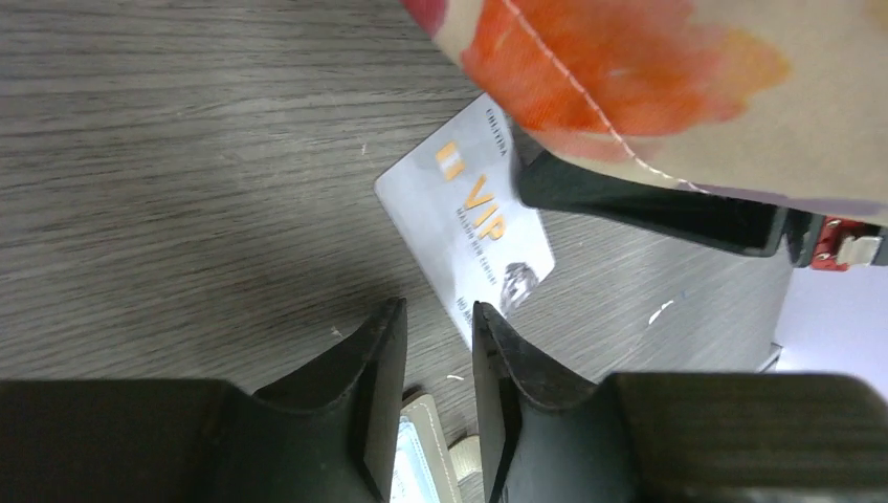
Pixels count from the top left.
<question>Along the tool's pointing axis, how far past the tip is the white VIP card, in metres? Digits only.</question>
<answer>0.028</answer>
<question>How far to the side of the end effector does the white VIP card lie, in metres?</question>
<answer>right by 0.013</answer>
